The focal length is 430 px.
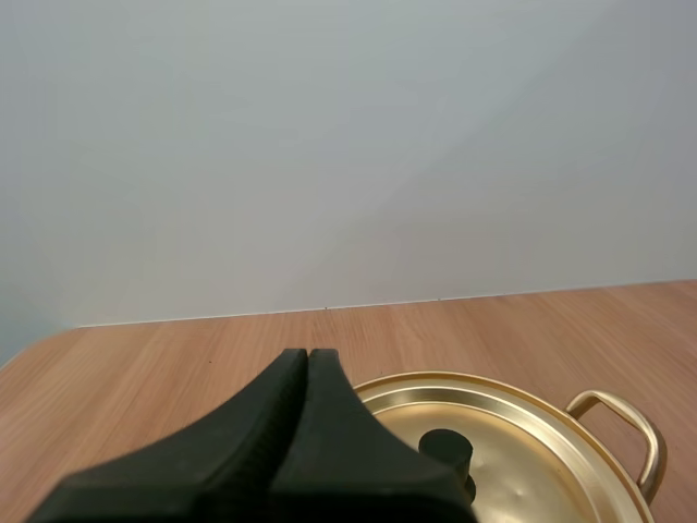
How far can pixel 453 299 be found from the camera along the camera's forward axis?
520 mm

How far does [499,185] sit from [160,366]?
0.405 metres

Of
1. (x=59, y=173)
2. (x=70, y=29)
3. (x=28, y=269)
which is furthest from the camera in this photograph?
(x=28, y=269)

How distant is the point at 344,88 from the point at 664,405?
1.286ft

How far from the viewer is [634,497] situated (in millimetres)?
182

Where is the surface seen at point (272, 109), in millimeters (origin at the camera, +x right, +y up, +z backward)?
(-83, 150, -420)

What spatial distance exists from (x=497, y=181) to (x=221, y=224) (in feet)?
1.009

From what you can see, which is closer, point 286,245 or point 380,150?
point 380,150

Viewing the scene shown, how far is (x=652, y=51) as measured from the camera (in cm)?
42.4

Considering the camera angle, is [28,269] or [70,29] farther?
[28,269]

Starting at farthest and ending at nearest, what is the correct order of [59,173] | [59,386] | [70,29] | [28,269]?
[28,269] > [59,173] > [59,386] > [70,29]

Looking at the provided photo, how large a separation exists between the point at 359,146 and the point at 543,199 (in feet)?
0.714

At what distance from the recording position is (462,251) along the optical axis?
0.497 meters

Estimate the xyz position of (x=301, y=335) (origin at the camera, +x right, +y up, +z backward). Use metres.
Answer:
(-0.060, -0.082, -0.466)

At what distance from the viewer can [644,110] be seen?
17.54 inches

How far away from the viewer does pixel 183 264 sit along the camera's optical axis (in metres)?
0.483

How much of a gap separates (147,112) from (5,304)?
29.3 cm

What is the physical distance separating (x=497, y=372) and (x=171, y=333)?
354mm

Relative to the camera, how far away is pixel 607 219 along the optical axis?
19.35 inches

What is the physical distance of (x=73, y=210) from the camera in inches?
17.71

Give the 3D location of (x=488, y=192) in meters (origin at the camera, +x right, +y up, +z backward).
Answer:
(0.147, 0.076, -0.470)

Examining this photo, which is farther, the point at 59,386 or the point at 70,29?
the point at 59,386

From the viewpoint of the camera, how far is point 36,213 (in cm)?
44.8
